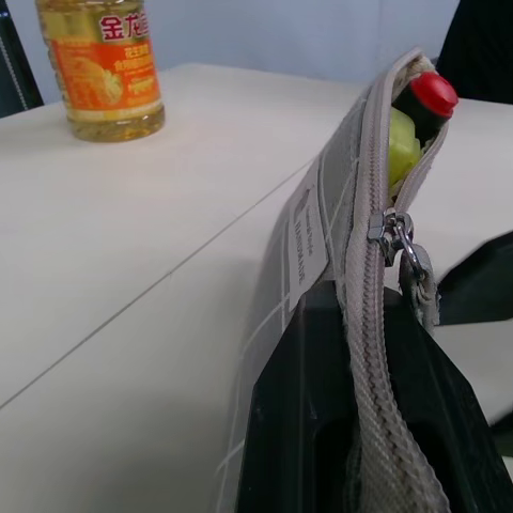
Any idea how far the red marker is from the grid pouch in centimeters? No need to be exact.
5 centimetres
What's the distance to the red marker from the camera position in centimeters? No need to be exact.
13 centimetres
In this picture, how far from the camera is the grid pouch in centimeters? No need to be exact.
12 centimetres
